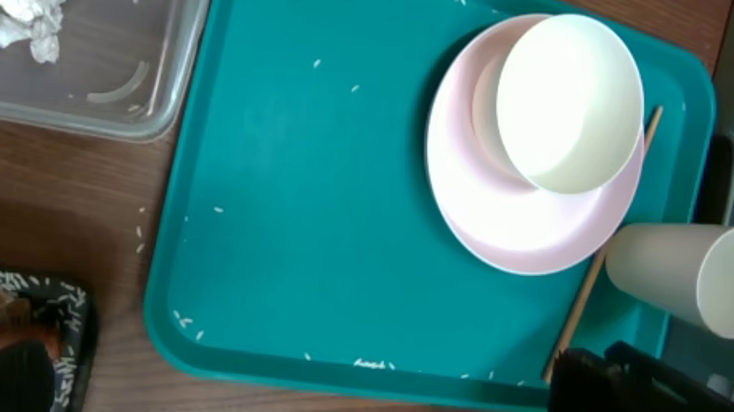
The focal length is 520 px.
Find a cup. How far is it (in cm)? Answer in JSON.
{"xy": [699, 270], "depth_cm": 33.6}
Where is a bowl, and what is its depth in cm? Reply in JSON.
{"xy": [567, 95], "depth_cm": 38.7}
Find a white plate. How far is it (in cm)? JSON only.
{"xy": [532, 230], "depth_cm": 39.3}
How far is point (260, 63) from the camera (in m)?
0.334
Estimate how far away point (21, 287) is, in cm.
29.9
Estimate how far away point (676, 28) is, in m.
0.427
